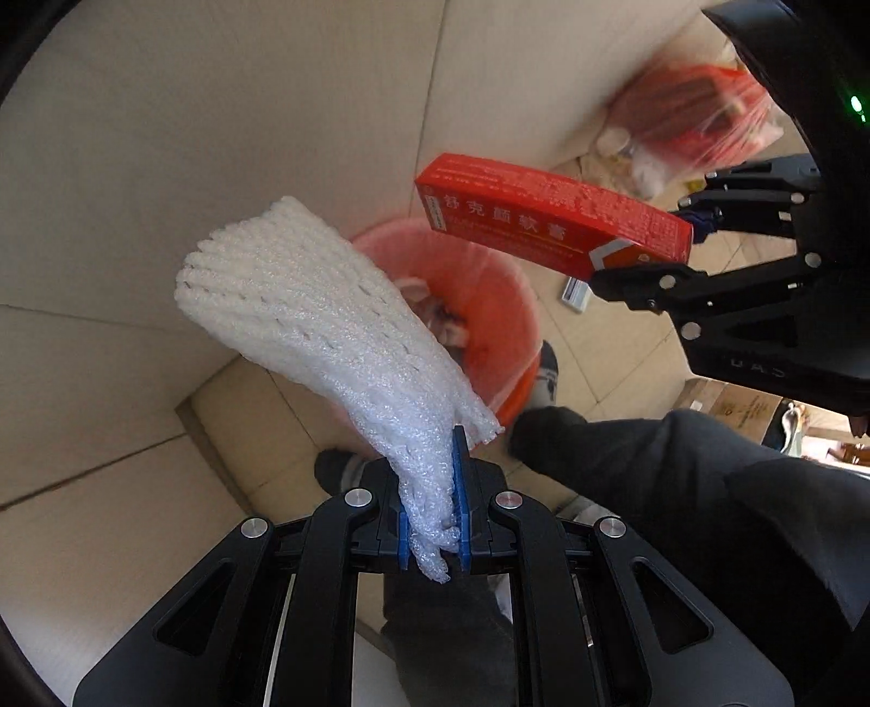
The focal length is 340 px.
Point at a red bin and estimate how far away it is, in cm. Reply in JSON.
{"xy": [490, 316], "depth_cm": 54.9}
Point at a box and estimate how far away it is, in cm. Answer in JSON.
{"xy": [550, 218], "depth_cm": 12.9}
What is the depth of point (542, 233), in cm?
13.9
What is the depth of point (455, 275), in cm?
53.8
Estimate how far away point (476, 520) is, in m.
0.074
